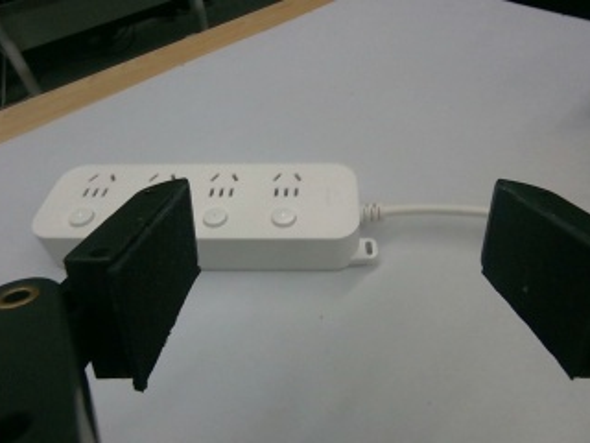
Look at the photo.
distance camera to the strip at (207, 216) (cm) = 24.4
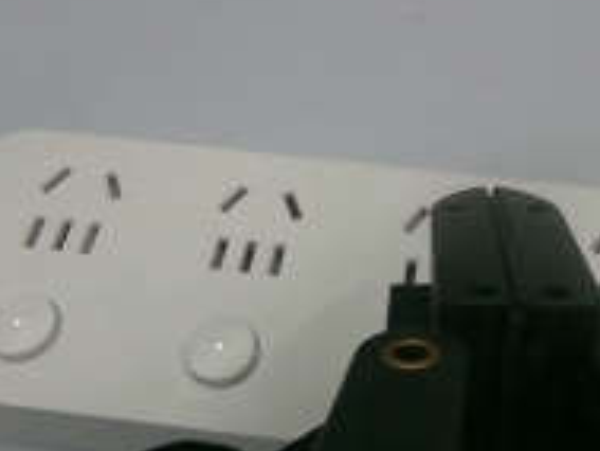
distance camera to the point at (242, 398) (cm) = 13.8
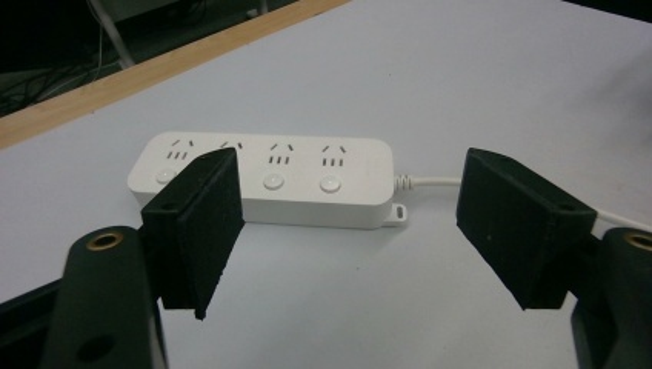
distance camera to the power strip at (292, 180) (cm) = 24.7
